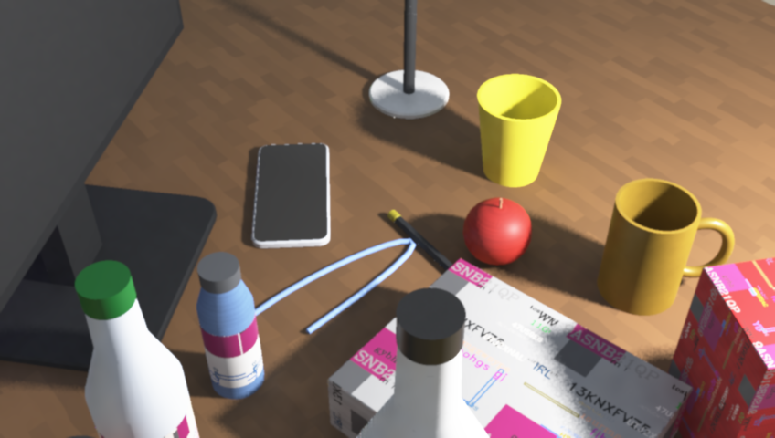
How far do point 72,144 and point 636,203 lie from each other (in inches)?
18.87

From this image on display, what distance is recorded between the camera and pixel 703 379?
64.6 cm

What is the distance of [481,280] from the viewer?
73.8cm

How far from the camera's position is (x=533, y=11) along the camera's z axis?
1.180 metres

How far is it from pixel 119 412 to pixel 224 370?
6.47 inches

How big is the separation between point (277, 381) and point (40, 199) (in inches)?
9.23

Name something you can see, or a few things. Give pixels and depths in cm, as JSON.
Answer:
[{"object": "box", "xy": [523, 372], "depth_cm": 66.8}, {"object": "cup", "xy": [512, 138], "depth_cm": 86.4}]

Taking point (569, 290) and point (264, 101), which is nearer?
point (569, 290)

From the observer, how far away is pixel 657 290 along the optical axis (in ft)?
2.511

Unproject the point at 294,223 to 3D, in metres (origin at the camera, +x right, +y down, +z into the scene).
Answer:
(-0.089, 0.004, 0.863)

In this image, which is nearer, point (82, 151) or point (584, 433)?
point (584, 433)

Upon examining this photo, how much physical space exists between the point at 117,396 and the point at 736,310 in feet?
1.303

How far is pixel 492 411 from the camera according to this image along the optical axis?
642 millimetres

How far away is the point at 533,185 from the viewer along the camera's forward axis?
3.008ft

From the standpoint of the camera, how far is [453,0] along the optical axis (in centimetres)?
120.2

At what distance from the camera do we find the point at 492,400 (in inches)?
25.56

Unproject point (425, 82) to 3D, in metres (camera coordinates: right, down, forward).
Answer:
(0.044, -0.158, 1.042)

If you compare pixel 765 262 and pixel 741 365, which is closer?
pixel 741 365
